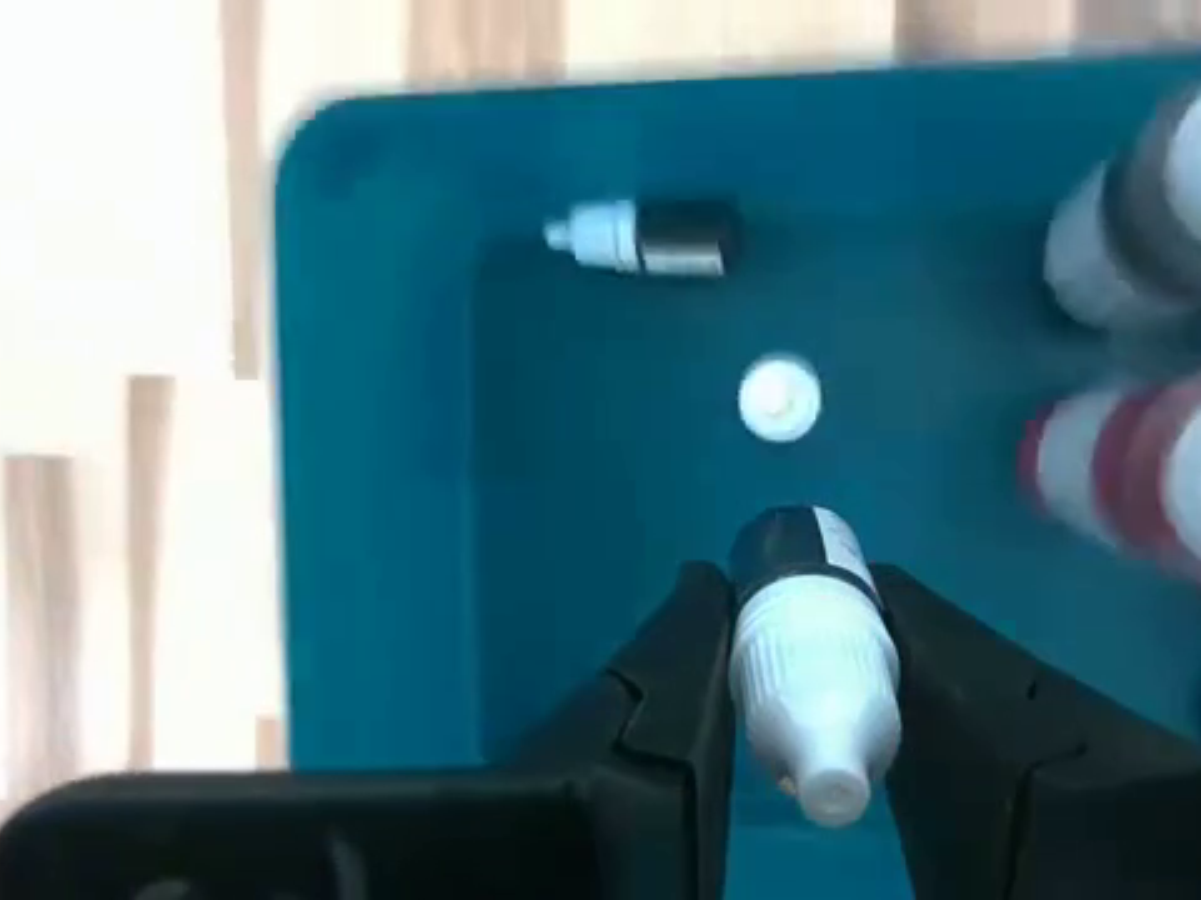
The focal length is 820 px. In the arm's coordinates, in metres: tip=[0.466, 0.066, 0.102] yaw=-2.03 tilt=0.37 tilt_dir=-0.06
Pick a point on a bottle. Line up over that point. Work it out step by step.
Bottle: at (811, 646)
Where the gripper would land: (795, 591)
Error right in the image ~ 0.003 m
Error up in the image ~ 0.000 m
Image right, in the arm's axes = (cos(yaw), sin(yaw)) = (cos(-2.03), sin(-2.03)) = (-0.443, -0.896)
Image up, in the arm's axes = (-sin(yaw), cos(yaw)) = (0.896, -0.443)
Move = error right * image right + error up * image up = 0.003 * (-0.443, -0.896) + 0.000 * (0.896, -0.443) = (-0.001, -0.003) m
Target = tip + move = (0.466, 0.066) + (-0.001, -0.003) = (0.465, 0.063) m
Distance to move = sqrt((-0.001)**2 + (-0.003)**2) = 0.003 m
Lined up before the move (within 0.02 m)? 0.003 < 0.02, so yes
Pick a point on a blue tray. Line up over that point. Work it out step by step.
Blue tray: at (524, 461)
Where the gripper would land: (795, 591)
Error right in the image ~ -0.081 m
Error up in the image ~ 0.015 m
Image right, in the arm's axes = (cos(yaw), sin(yaw)) = (cos(-2.03), sin(-2.03)) = (-0.443, -0.896)
Image up, in the arm's axes = (-sin(yaw), cos(yaw)) = (0.896, -0.443)
Move = error right * image right + error up * image up = -0.081 * (-0.443, -0.896) + 0.015 * (0.896, -0.443) = (0.049, 0.066) m
Target = tip + move = (0.466, 0.066) + (0.049, 0.066) = (0.515, 0.132) m
Distance to move = sqrt(0.049**2 + 0.066**2) = 0.082 m
Lined up before the move (within 0.02 m)? 0.082 >= 0.02, so no
